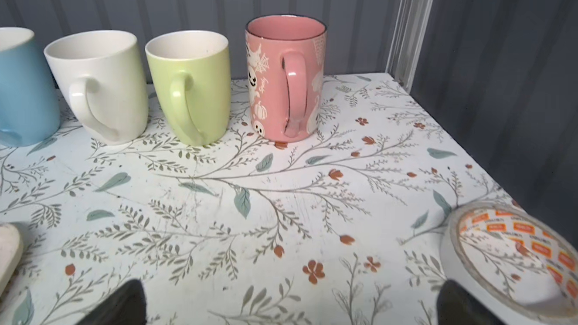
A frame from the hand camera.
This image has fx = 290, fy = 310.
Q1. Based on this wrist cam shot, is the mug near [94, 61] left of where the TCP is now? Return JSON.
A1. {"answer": true}

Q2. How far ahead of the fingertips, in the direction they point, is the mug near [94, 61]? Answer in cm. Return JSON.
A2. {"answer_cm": 19.8}

